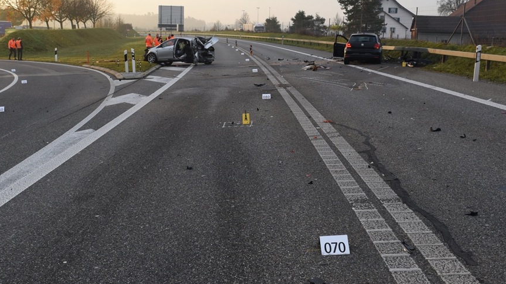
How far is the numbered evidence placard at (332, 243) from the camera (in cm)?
347.1
